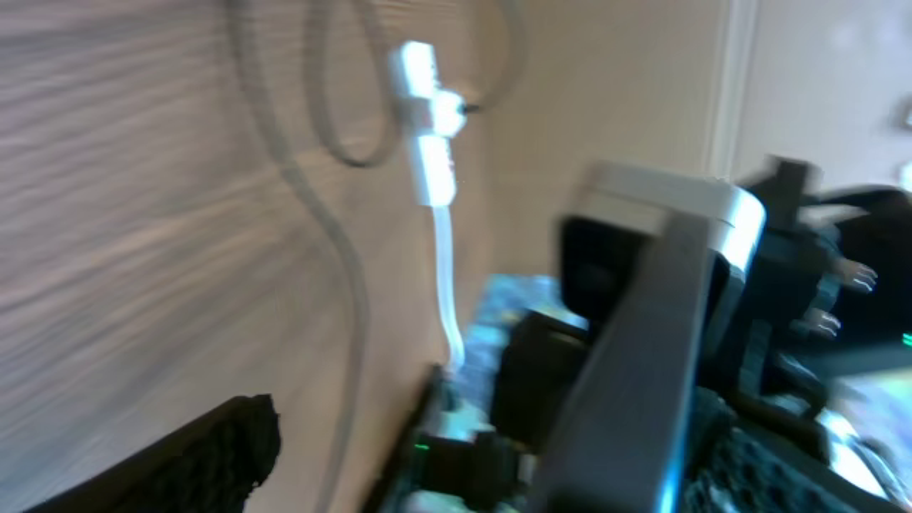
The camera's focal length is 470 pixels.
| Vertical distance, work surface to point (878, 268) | 13.2 inches |
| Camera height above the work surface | 9.6 inches |
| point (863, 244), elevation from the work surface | 13.1 inches |
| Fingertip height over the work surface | 8.4 inches |
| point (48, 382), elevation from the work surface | 0.0 inches |
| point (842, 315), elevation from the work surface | 12.8 inches |
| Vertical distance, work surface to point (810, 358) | 12.5 inches |
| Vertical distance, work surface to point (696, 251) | 10.3 inches |
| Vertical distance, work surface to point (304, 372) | 0.0 inches |
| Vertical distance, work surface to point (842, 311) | 12.8 inches |
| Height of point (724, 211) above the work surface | 10.6 inches |
